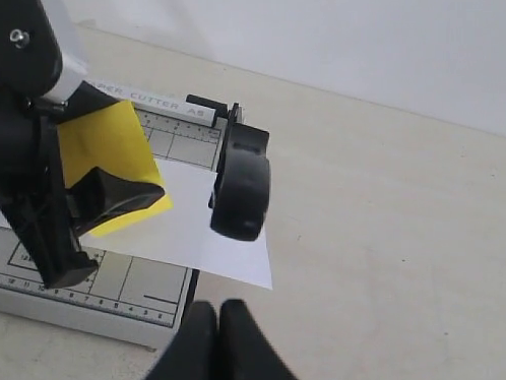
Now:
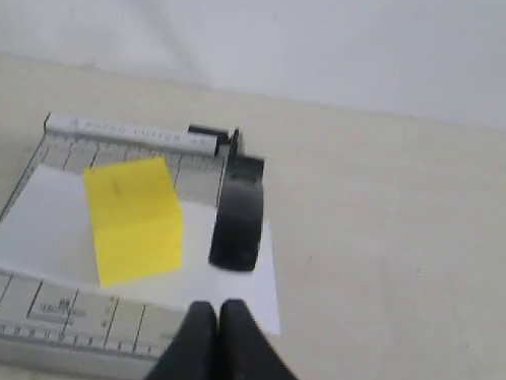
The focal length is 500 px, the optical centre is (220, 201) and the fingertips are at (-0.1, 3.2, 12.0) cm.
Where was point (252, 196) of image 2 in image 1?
[258, 166]
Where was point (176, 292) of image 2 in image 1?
[165, 252]
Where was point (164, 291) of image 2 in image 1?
[152, 250]
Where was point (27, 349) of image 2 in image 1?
[6, 296]
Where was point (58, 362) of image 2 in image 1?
[37, 312]
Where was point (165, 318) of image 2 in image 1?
[151, 277]
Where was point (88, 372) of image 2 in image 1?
[68, 325]
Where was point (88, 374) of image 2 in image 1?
[67, 327]
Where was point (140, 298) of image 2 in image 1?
[128, 252]
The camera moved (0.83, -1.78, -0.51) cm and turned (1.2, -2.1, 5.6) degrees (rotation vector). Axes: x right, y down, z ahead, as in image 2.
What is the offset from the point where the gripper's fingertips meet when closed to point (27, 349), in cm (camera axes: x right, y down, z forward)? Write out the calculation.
Match in image 1: (6, 296)
Lens distortion: small
Corrected for the turn = (6, 296) rotated by (-1.2, 2.1, -5.6) degrees = (37, 325)
Disparity in y = 325 - 349 = -24 px
Pixels from centre = 325 - 201 = 124 px
Depth = (focal length · move down - pixels from centre · move ahead) / disparity = (500 · (-1.78) - 124 · (-0.51)) / (-24) = (-890 - (-63.24)) / (-24) = -826.76 / (-24) = 34.4 cm
Right of the camera ≈ -13.2 cm
Down from the camera ≈ 10.1 cm
From the fingertips = (right, down, depth) - fingertips = (-13.2, 10.1, 34.4) - (-0.1, 3.2, 12.0) = (-13.1, 6.9, 22.4) cm
Between the fingers? no
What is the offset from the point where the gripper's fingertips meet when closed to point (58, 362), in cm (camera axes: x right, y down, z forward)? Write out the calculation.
Match in image 1: (37, 312)
Lens distortion: small
Corrected for the turn = (37, 312) rotated by (-1.2, 2.1, -5.6) degrees = (69, 338)
Disparity in y = 338 - 362 = -24 px
Pixels from centre = 338 - 201 = 137 px
Depth = (focal length · move down - pixels from centre · move ahead) / disparity = (500 · (-1.78) - 137 · (-0.51)) / (-24) = (-890 - (-69.87)) / (-24) = -820.13 / (-24) = 34.2 cm
Right of the camera = (x - centre x) · depth / focal length = (58 - 220) · 34.2 / 500 = -11.1 cm
Down from the camera = (y - centre y) · depth / focal length = (362 - 201) · 34.2 / 500 = 11.0 cm
From the fingertips = (right, down, depth) - fingertips = (-11.1, 11.0, 34.2) - (-0.1, 3.2, 12.0) = (-11.0, 7.8, 22.2) cm
Between the fingers? no
